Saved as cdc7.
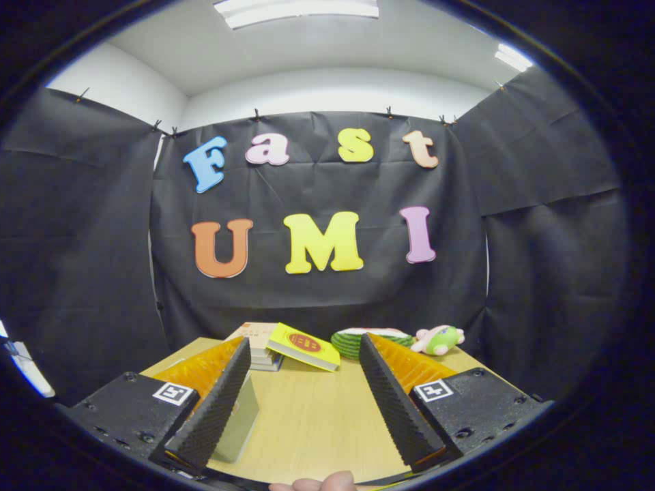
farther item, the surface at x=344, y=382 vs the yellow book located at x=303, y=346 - The yellow book located at x=303, y=346.
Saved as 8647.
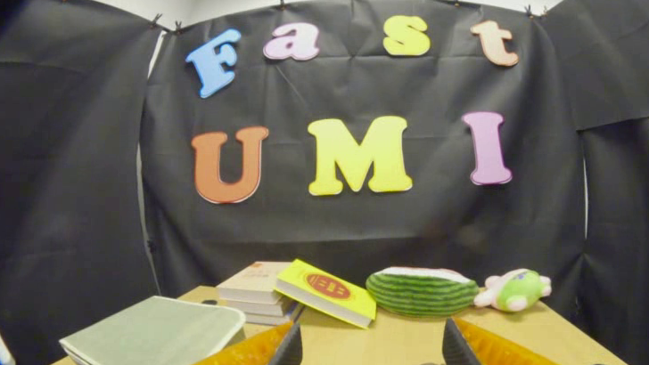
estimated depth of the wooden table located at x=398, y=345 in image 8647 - 51.4 cm.
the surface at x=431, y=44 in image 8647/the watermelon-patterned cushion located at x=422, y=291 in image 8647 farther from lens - The surface at x=431, y=44 in image 8647.
